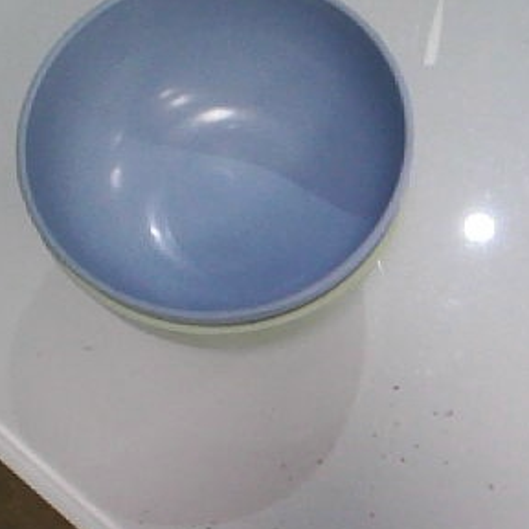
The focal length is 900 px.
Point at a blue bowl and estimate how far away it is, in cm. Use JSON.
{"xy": [217, 127], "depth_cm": 36.7}
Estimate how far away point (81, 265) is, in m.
0.301
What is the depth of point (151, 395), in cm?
35.3
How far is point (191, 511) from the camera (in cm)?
33.7
